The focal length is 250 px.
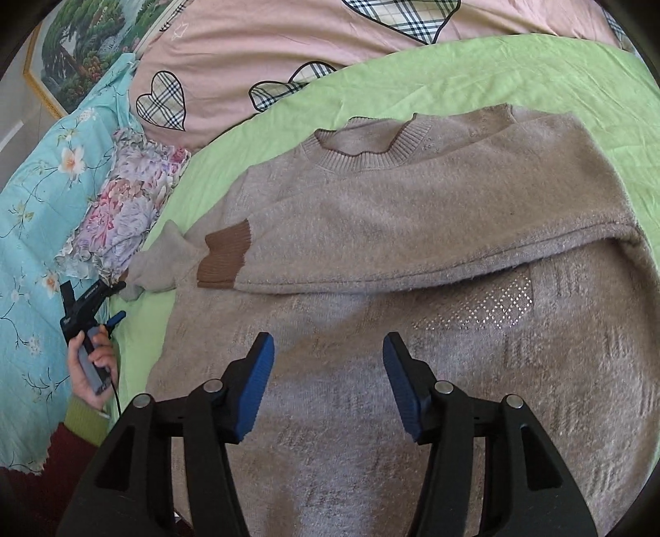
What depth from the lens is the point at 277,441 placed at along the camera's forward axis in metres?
0.144

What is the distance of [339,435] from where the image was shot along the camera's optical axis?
13.8 cm

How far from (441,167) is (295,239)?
15.6cm

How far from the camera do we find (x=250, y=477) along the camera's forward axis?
134mm

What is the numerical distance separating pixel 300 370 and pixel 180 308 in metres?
0.194

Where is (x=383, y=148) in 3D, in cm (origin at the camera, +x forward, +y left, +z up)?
(25.1, -6.1, 13.6)

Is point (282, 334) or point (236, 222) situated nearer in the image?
point (282, 334)

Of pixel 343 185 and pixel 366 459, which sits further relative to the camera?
pixel 343 185

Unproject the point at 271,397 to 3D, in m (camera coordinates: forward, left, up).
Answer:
(0.169, 0.041, -0.092)

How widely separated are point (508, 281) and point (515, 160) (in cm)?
11.8

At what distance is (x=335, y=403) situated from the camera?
5.86 inches

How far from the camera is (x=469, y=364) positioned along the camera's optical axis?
118 millimetres

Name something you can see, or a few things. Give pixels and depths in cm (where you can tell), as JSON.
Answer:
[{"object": "sweater", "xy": [413, 331], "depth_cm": 14.7}, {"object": "sheet", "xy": [495, 70]}]

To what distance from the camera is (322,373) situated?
16.3 cm

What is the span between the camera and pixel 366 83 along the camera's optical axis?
333 mm

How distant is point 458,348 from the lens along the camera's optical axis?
0.412 ft

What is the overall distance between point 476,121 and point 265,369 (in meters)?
0.287

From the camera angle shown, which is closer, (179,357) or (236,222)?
(179,357)
